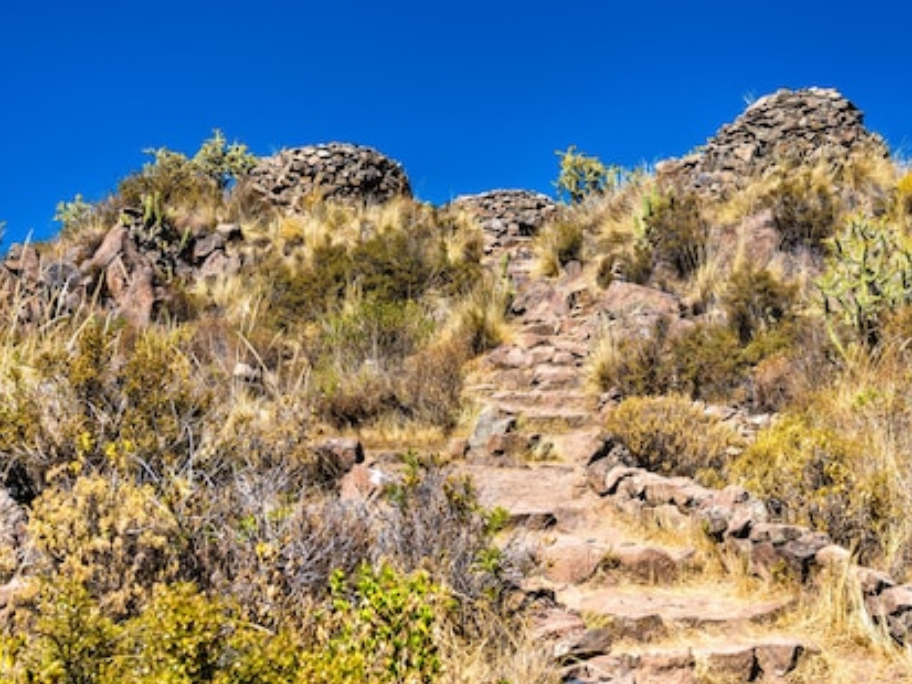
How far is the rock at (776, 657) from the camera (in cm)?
410.5
